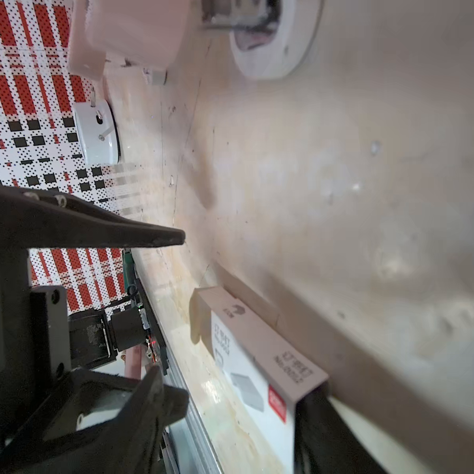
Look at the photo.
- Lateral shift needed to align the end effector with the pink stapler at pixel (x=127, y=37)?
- 1.7 centimeters to the left
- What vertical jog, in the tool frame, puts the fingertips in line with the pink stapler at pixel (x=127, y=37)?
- 9.6 centimeters up
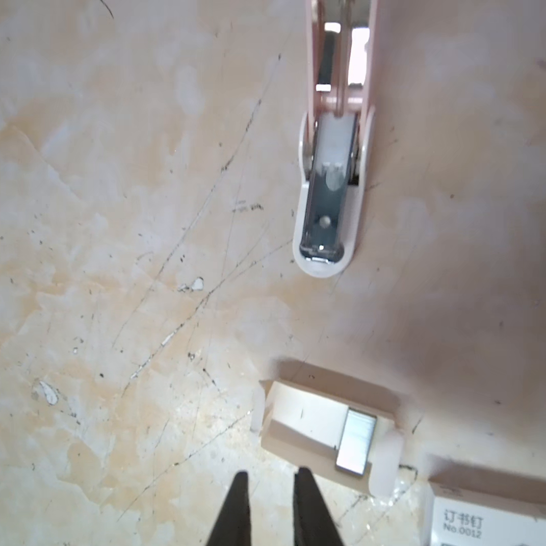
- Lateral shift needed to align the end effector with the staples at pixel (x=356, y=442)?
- 3.9 centimeters to the right
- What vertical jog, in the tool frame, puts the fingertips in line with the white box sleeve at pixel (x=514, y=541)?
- 4.6 centimeters down
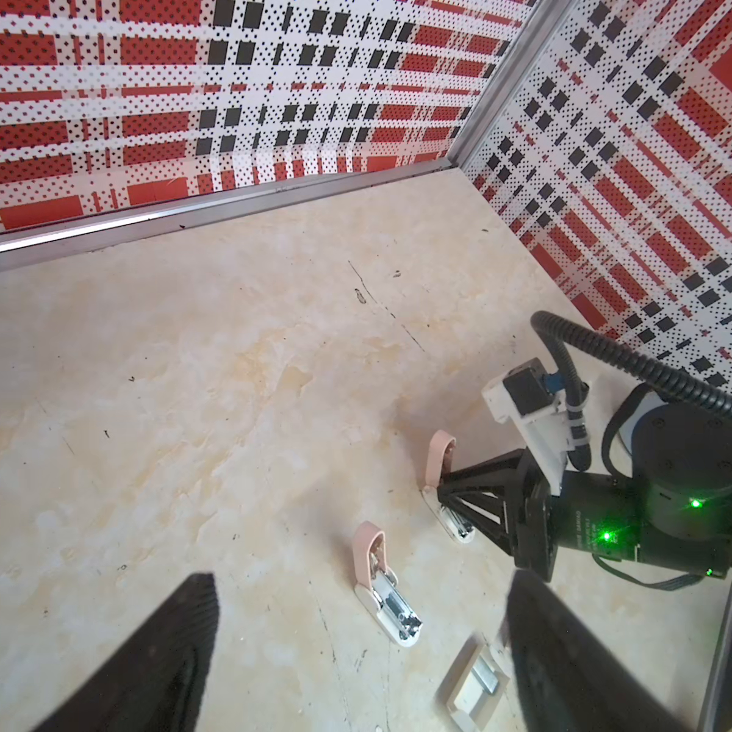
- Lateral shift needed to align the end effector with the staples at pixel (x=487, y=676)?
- 11.1 centimeters to the right
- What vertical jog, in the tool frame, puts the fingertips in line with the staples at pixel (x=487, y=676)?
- 29.8 centimeters down
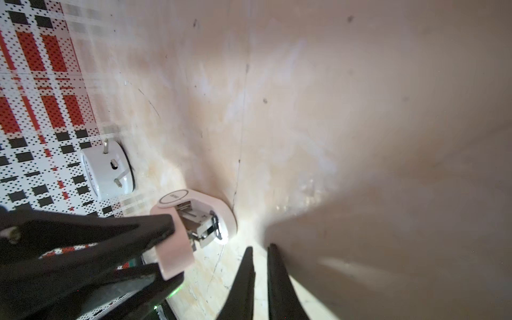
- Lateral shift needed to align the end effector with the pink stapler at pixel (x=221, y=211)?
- 2.2 centimeters to the left
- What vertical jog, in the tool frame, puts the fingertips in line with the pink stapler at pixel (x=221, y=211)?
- 0.8 centimeters up
